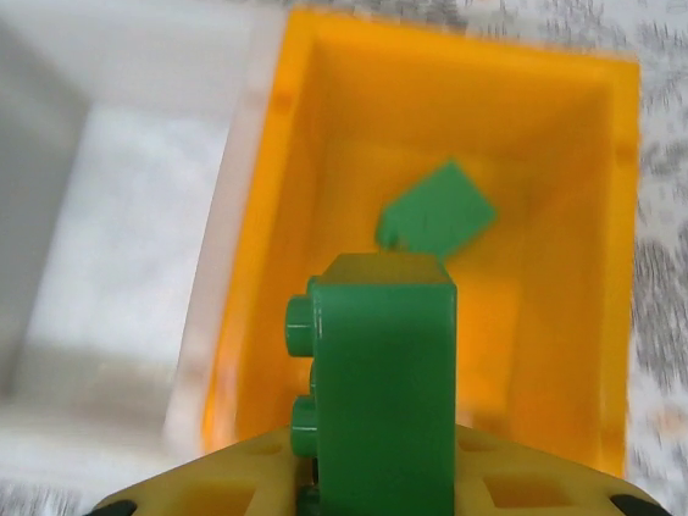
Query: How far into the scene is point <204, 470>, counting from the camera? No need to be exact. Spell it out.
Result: Seventy-three millimetres
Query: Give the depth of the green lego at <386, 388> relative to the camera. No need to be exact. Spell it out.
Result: Sixty-three millimetres
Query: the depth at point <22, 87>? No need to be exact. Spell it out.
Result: One hundred ninety-seven millimetres
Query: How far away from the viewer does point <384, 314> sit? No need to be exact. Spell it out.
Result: Sixty-one millimetres
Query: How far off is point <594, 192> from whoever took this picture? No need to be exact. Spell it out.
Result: One hundred fifty-three millimetres
